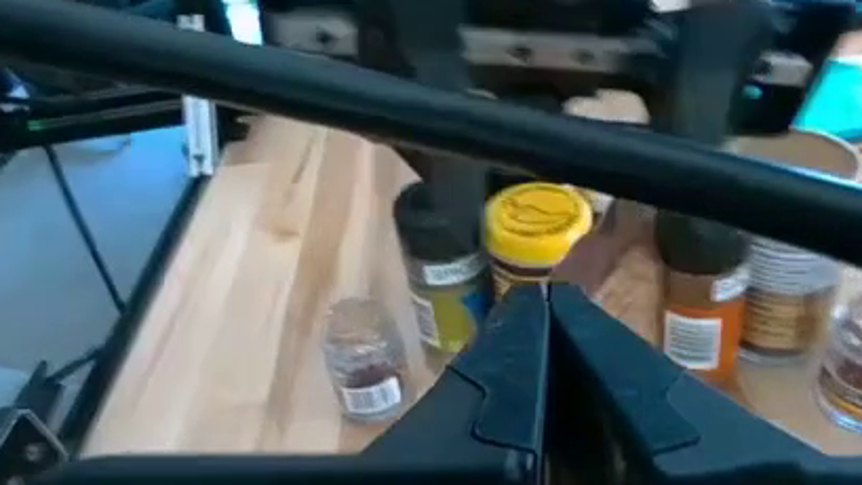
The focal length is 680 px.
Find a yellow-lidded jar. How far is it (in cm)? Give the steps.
Position in the image: (540, 216)
Edges: (486, 245), (588, 226)
Apparent size = √((588 - 486)² + (245 - 226)²) = 104 px
True size ≈ 4.5 cm
Distance from the camera = focal length · true size / apparent size = 680 · 4.5 / 104 = 29.4 cm
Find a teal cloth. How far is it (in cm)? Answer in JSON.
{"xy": [854, 110], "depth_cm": 52.6}
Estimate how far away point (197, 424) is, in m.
0.366
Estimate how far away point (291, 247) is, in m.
0.493
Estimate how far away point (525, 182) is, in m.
0.333
